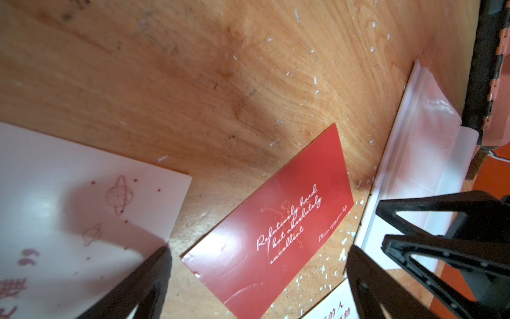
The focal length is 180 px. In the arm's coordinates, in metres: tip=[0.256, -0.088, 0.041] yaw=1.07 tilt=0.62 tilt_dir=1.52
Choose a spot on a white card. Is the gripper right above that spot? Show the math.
White card: pixel (91, 205)
Spot straight below the gripper: (237, 231)
Error right in the picture ~ -0.066 m
Error up in the picture ~ 0.035 m
Picture right, in the arm's axes = (cos(yaw), sin(yaw)) = (cos(1.07), sin(1.07)) = (0.480, 0.877)
Picture up, in the arm's axes = (-sin(yaw), cos(yaw)) = (-0.877, 0.480)
Move = error right * picture right + error up * picture up = -0.066 * (0.480, 0.877) + 0.035 * (-0.877, 0.480) = (-0.062, -0.041) m
Target = tip + move = (0.256, -0.088) + (-0.062, -0.041) = (0.194, -0.129) m
Distance to move = sqrt((-0.062)**2 + (-0.041)**2) = 0.074 m
Lined up (within 0.02 m)? 0.074 >= 0.02, so no
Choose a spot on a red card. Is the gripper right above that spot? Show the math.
Red card: pixel (255, 250)
Spot straight below the gripper: (237, 231)
Error right in the picture ~ 0.014 m
Error up in the picture ~ -0.020 m
Picture right, in the arm's axes = (cos(yaw), sin(yaw)) = (cos(1.07), sin(1.07)) = (0.480, 0.877)
Picture up, in the arm's axes = (-sin(yaw), cos(yaw)) = (-0.877, 0.480)
Move = error right * picture right + error up * picture up = 0.014 * (0.480, 0.877) + (-0.020) * (-0.877, 0.480) = (0.024, 0.003) m
Target = tip + move = (0.256, -0.088) + (0.024, 0.003) = (0.280, -0.085) m
Distance to move = sqrt(0.024**2 + 0.003**2) = 0.024 m
Lined up (within 0.02 m)? 0.024 >= 0.02, so no
